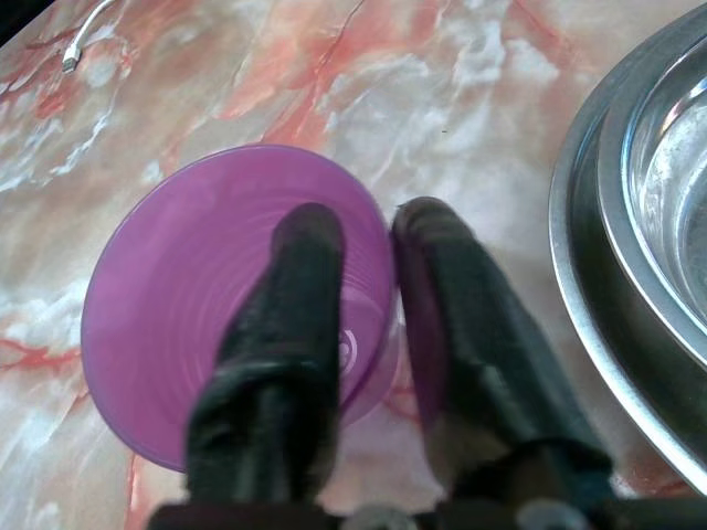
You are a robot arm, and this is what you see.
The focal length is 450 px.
Query: So how far away from us is the spot at pixel 60,199 in this picture?
Result: 33.2 cm
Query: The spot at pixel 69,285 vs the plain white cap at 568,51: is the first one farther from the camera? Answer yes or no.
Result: I don't see a plain white cap.
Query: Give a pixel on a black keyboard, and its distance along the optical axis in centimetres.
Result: I can't tell, because I don't see any black keyboard.
Query: Any idea how far the spot at pixel 199,205 is from the spot at pixel 203,129?
Result: 17.8 cm
